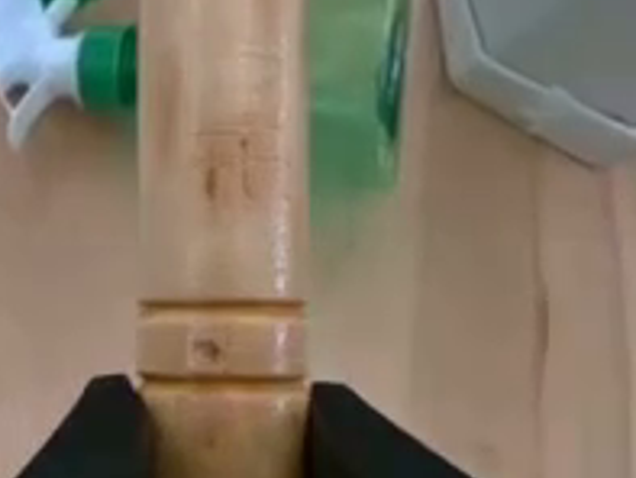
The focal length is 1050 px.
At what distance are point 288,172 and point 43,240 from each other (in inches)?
10.43

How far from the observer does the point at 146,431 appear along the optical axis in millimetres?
92

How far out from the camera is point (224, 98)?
0.107m

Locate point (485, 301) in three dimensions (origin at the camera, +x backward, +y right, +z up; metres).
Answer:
(-0.405, 0.059, -0.023)

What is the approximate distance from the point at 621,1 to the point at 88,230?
202 mm

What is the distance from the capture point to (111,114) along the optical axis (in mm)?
393

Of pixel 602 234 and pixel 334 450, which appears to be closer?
pixel 334 450

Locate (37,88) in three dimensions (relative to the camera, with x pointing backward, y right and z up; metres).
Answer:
(-0.369, -0.102, 0.054)

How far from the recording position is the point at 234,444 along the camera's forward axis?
99 millimetres

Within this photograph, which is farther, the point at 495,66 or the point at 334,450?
the point at 495,66

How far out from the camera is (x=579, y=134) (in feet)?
1.459

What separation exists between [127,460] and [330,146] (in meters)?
0.294

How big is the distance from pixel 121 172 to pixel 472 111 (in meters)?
0.155

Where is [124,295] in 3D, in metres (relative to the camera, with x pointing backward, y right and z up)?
(-0.356, -0.068, -0.019)

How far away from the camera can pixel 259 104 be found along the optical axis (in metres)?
0.107

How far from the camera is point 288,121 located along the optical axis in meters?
0.110

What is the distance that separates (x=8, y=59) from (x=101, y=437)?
1.024 ft

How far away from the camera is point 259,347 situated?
0.335ft

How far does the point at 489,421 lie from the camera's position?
379mm

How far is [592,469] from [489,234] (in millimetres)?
95
